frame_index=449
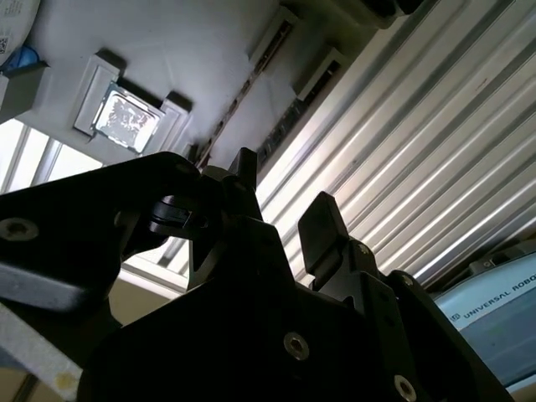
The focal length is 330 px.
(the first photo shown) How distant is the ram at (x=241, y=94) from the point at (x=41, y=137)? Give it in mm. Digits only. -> 148
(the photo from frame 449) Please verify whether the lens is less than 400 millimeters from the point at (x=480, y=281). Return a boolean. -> true
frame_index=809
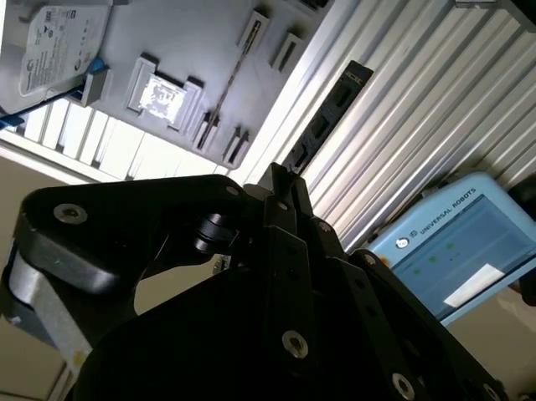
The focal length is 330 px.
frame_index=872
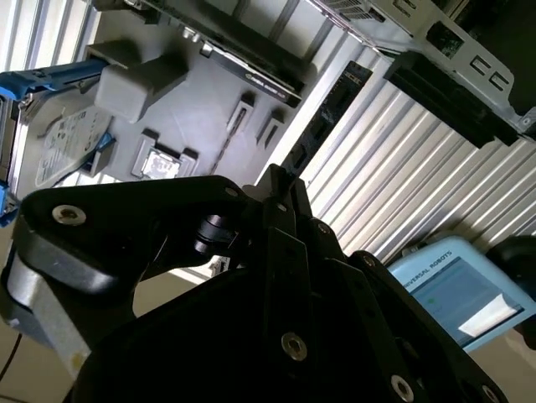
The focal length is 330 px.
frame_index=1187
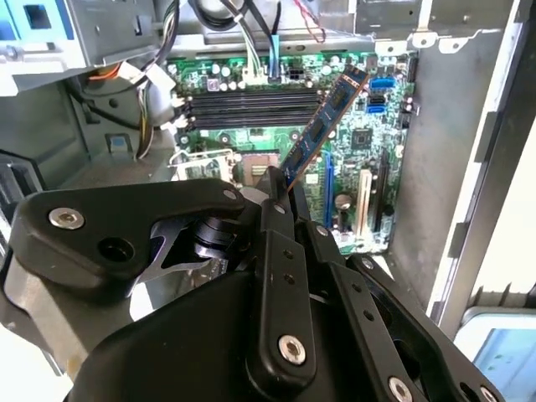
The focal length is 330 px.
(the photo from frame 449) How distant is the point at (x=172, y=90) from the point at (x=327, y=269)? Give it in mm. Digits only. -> 160
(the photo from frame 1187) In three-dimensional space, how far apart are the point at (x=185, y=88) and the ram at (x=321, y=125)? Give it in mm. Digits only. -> 222
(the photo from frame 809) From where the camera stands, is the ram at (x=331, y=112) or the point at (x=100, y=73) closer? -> ram at (x=331, y=112)
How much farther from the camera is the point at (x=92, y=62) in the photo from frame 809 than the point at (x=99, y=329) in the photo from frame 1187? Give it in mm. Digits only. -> 234
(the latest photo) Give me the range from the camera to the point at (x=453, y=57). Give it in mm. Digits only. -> 262
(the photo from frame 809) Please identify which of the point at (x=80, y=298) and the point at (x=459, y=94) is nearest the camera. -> point at (x=80, y=298)
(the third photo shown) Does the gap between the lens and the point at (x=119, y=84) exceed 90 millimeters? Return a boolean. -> true
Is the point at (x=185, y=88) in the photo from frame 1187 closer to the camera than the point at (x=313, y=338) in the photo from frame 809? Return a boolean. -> false
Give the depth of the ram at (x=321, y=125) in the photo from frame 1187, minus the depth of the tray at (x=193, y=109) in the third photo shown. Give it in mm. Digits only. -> -196
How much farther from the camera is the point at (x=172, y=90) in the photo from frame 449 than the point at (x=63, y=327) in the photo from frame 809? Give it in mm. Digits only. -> 152
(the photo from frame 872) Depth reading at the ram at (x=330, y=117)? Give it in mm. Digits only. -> 136
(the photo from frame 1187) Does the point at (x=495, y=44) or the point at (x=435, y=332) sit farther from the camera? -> point at (x=495, y=44)
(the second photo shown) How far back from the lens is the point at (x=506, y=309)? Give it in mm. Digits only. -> 770
